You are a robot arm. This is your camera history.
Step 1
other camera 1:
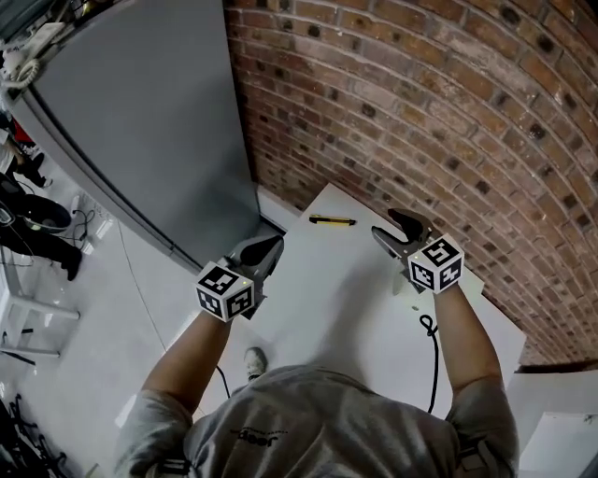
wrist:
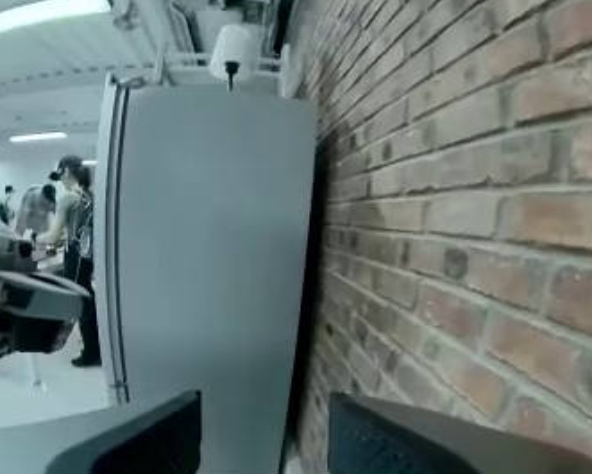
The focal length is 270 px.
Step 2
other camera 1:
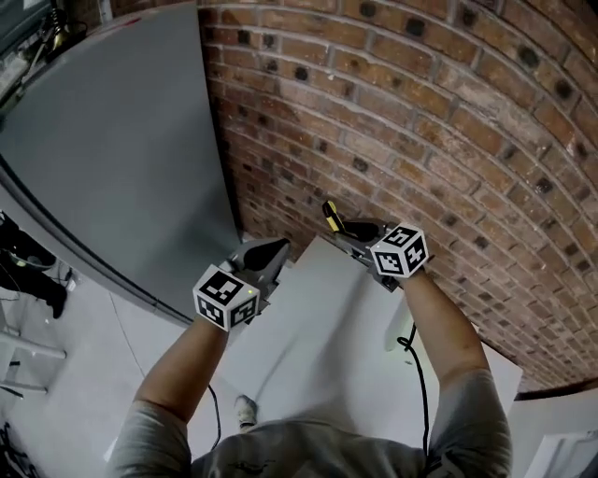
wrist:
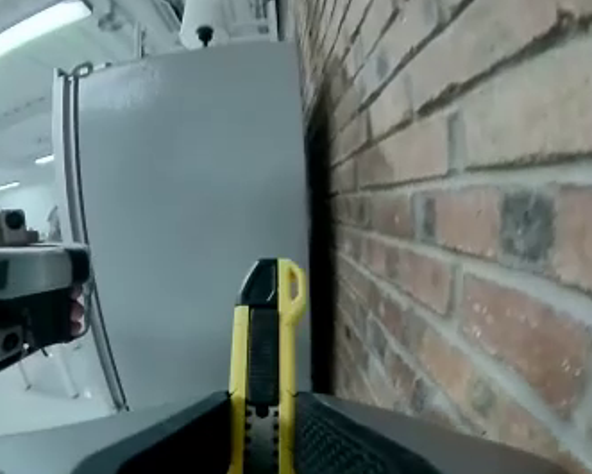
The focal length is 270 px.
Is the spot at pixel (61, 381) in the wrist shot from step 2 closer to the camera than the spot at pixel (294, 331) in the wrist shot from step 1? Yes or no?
No
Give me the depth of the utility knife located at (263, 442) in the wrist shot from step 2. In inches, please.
3.6 inches
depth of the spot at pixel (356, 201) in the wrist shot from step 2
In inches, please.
17.5 inches
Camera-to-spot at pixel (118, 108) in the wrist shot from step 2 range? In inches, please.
18.7 inches
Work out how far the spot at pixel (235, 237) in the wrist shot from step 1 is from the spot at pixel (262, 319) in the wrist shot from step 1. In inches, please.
9.1 inches
